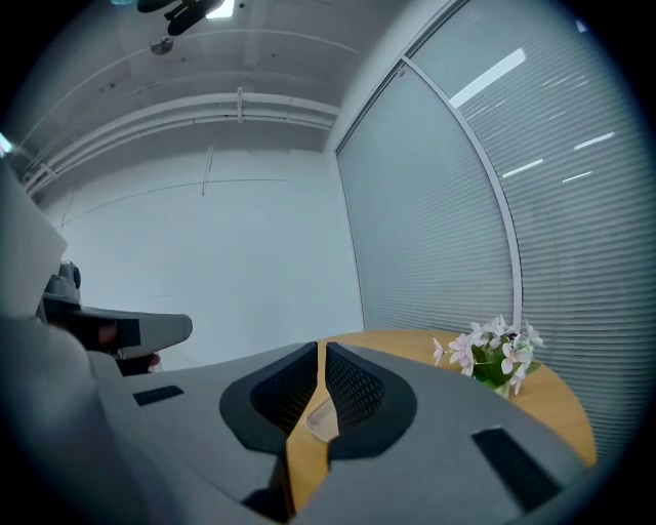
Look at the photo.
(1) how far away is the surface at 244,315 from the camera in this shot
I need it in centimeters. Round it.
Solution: Approximately 111 centimeters.
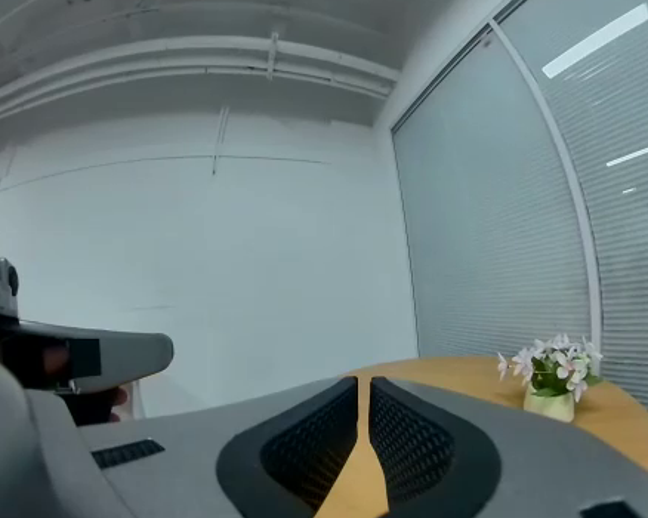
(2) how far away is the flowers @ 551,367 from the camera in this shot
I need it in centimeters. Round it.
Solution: Approximately 27 centimeters.
